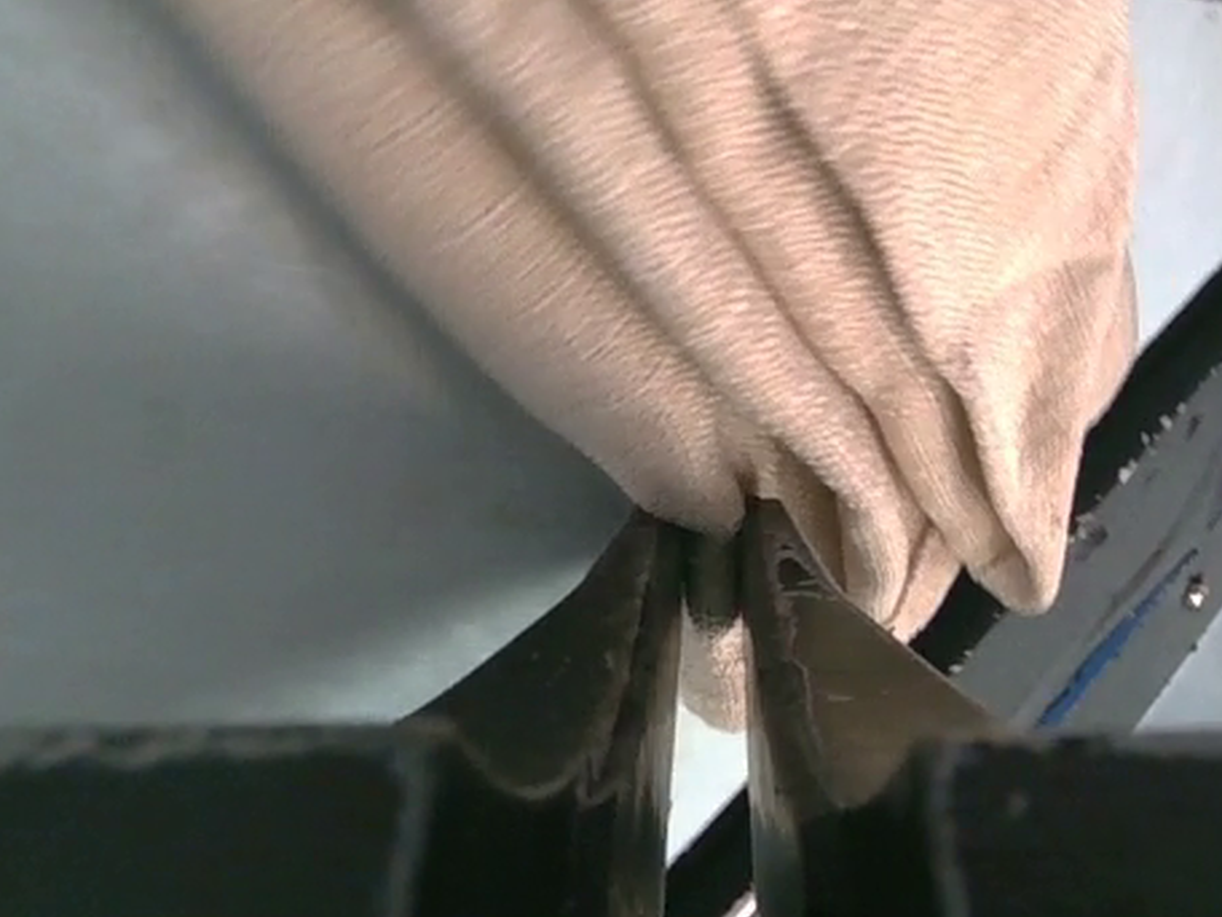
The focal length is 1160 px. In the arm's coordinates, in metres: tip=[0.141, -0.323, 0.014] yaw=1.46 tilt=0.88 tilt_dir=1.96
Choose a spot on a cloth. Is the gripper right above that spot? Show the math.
Cloth: pixel (765, 140)
Spot straight below the gripper: (678, 500)
Gap right in the image: about -0.009 m (measured parallel to the ground, though from here the point appears right of the landing spot)
Gap up in the image: about 0.055 m
Image right, in the arm's axes = (cos(yaw), sin(yaw)) = (cos(1.46), sin(1.46)) = (0.111, 0.994)
Image up, in the arm's axes = (-sin(yaw), cos(yaw)) = (-0.994, 0.111)
Move = gap right * image right + gap up * image up = -0.009 * (0.111, 0.994) + 0.055 * (-0.994, 0.111) = (-0.056, -0.003) m
Target = tip + move = (0.141, -0.323) + (-0.056, -0.003) = (0.085, -0.326) m
Length of the move = sqrt((-0.056)^2 + (-0.003)^2) = 0.056 m
Lined up (within 0.02 m)? 0.056 >= 0.02, so no
